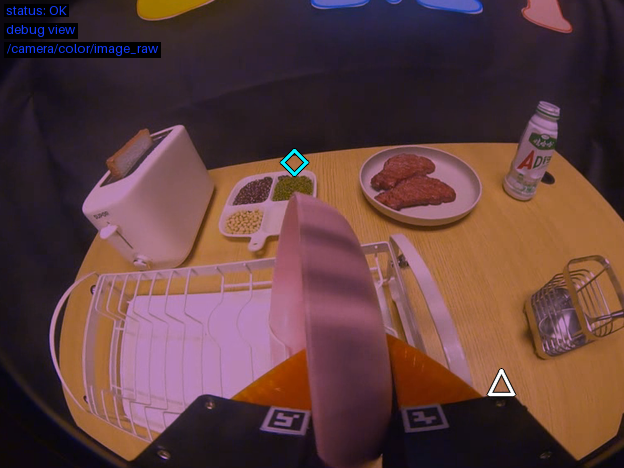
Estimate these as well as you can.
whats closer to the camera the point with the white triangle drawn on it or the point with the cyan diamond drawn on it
The point with the white triangle drawn on it.
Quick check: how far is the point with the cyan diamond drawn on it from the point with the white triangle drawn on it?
~561 mm.
